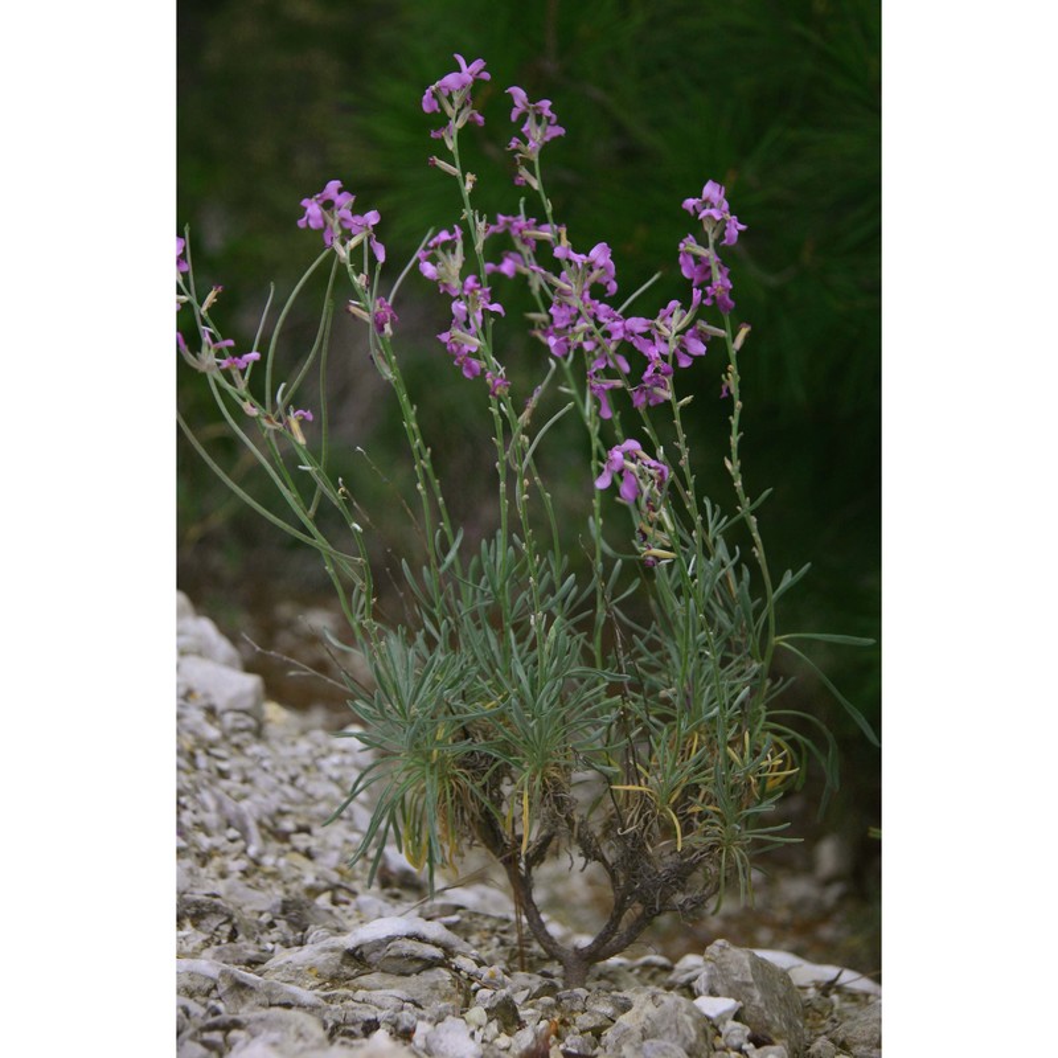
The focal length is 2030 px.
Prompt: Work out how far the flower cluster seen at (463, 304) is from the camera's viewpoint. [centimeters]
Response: Close to 73.4 centimeters.

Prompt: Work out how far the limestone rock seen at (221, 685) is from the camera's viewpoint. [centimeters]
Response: Close to 104.0 centimeters.

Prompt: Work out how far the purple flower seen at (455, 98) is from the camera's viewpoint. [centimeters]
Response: Close to 73.2 centimeters.

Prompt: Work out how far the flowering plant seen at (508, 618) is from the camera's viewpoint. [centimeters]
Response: Close to 76.2 centimeters.

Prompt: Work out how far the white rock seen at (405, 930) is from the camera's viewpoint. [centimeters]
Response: Close to 78.2 centimeters.

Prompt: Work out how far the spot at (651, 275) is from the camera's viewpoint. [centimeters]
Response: Close to 109.6 centimeters.

